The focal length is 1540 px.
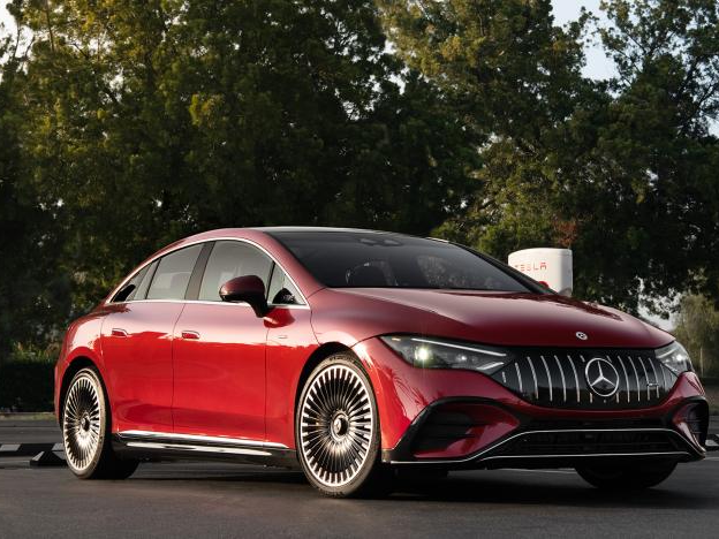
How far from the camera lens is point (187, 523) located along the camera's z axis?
292 inches

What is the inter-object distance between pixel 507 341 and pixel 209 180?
27419 millimetres

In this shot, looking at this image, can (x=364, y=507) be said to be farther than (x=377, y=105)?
No

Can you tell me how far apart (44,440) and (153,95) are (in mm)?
17269

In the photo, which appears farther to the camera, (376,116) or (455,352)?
(376,116)

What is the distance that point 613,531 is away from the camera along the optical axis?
698 cm

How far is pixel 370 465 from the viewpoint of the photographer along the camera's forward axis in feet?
26.5

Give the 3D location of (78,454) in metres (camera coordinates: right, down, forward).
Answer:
(-1.93, 1.27, 10.63)

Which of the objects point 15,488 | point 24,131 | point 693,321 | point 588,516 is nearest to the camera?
point 588,516

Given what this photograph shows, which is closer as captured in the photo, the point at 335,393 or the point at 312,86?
the point at 335,393

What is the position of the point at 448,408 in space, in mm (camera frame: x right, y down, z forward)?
(454, 705, 7849)

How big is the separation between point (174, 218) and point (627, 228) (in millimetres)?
13372

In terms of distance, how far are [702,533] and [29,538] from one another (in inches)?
118

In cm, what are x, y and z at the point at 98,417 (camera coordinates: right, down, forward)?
(-176, 100, 1040)

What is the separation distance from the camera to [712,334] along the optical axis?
65.6 metres

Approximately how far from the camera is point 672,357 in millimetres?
8443

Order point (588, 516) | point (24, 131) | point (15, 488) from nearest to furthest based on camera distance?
point (588, 516), point (15, 488), point (24, 131)

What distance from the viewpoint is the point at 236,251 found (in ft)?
31.9

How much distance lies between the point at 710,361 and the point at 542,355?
197 ft

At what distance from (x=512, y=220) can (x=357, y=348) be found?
3504 centimetres

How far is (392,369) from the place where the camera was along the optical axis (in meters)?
7.95

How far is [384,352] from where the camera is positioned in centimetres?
801

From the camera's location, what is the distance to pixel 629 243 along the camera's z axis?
42554mm
